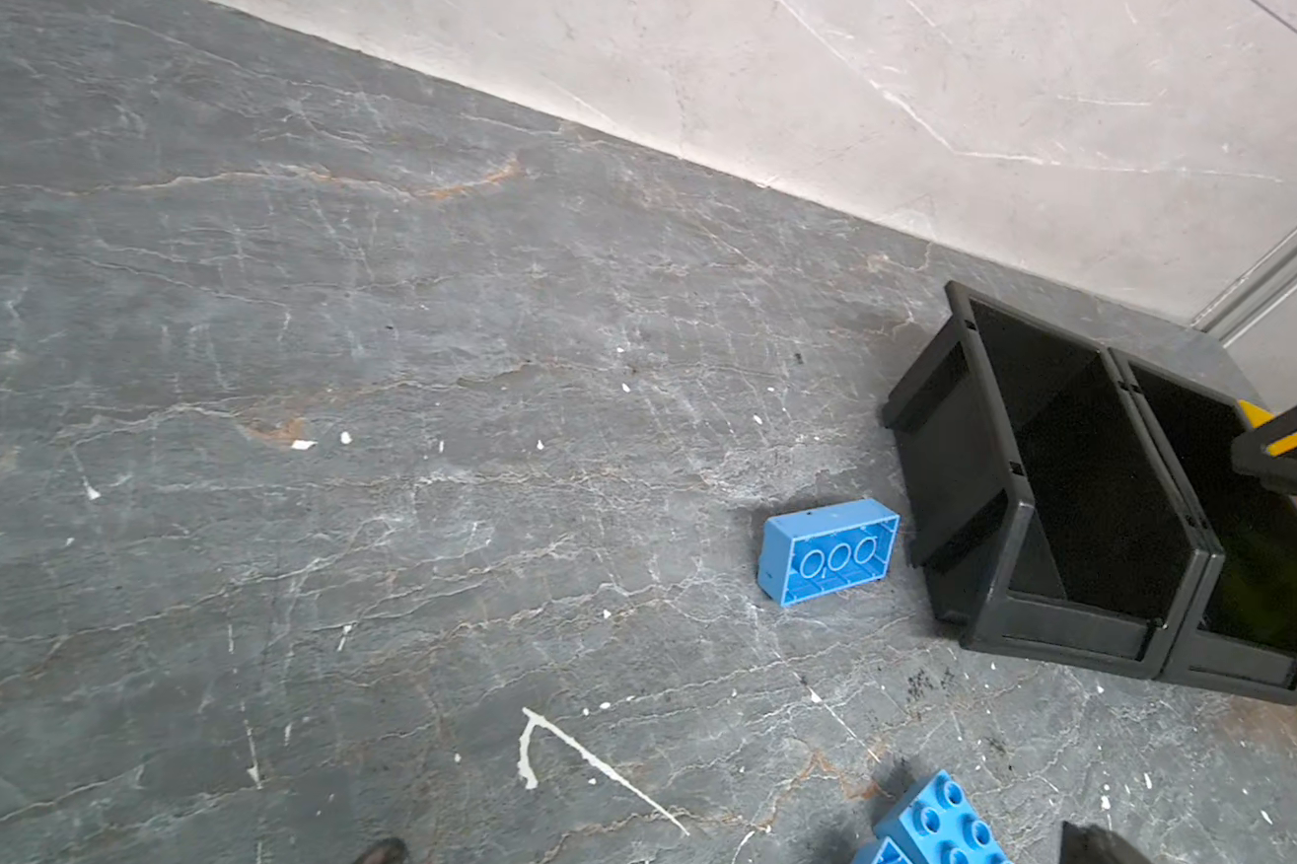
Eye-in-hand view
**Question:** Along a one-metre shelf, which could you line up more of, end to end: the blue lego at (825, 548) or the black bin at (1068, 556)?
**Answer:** the blue lego

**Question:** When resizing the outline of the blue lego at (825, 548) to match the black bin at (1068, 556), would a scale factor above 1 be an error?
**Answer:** no

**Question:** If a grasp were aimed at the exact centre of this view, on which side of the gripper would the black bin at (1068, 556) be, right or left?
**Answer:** right

